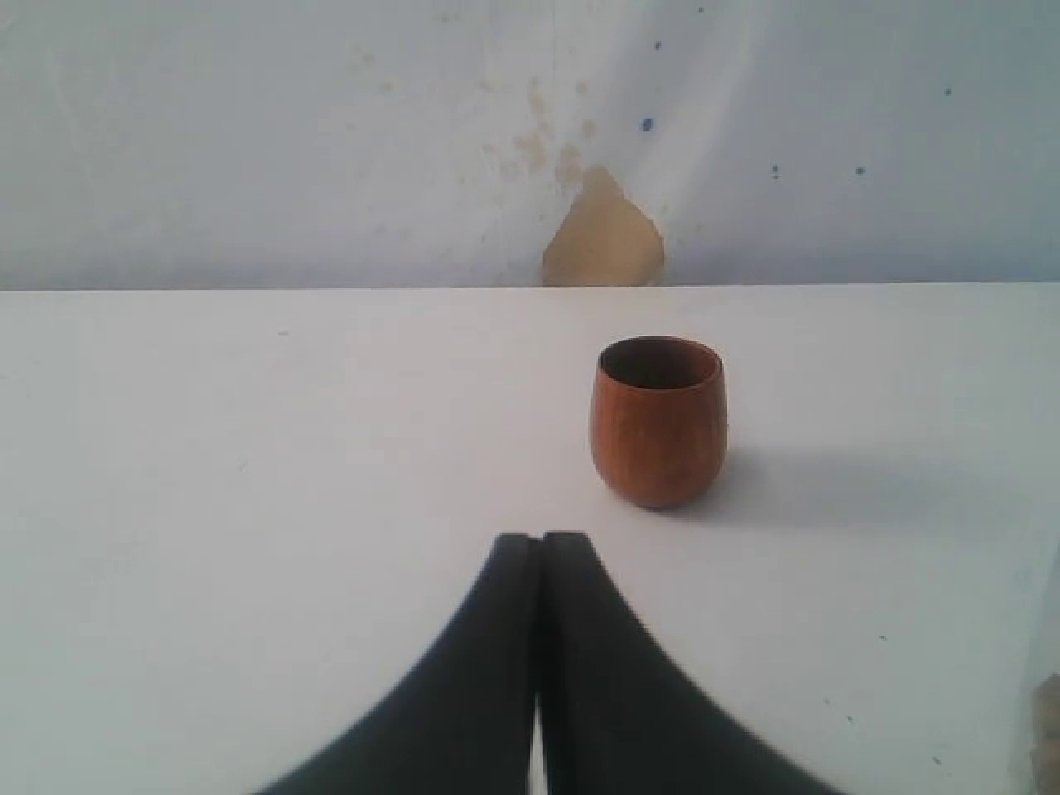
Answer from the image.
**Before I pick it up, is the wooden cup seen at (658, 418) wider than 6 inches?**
Nope.

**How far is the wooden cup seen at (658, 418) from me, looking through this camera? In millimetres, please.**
410 millimetres.

